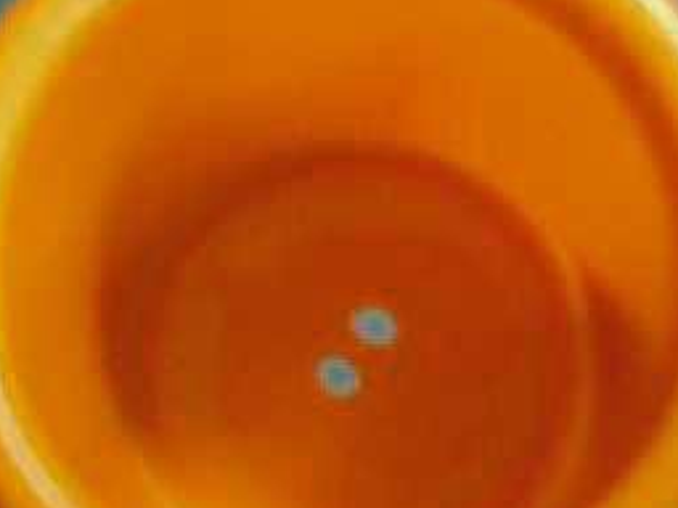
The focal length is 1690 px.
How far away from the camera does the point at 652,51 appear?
115mm

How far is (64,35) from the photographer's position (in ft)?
0.37

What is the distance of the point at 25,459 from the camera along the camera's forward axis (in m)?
0.11

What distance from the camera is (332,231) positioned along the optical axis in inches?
6.23

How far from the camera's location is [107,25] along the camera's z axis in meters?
0.12

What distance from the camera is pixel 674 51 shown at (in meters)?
0.11

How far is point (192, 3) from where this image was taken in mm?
121
